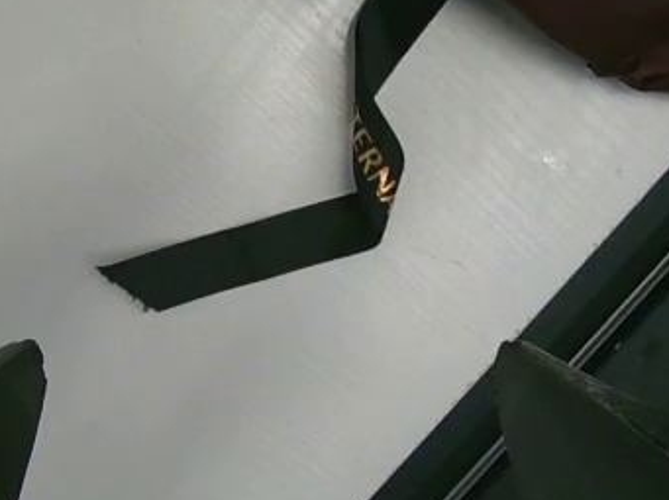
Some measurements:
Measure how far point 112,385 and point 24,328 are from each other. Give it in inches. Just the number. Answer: 1.7
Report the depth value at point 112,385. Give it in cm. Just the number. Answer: 31.5
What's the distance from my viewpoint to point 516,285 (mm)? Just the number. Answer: 336
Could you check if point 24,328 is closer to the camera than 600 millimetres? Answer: yes
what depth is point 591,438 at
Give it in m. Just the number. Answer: 0.106
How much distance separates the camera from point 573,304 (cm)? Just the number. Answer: 34.6
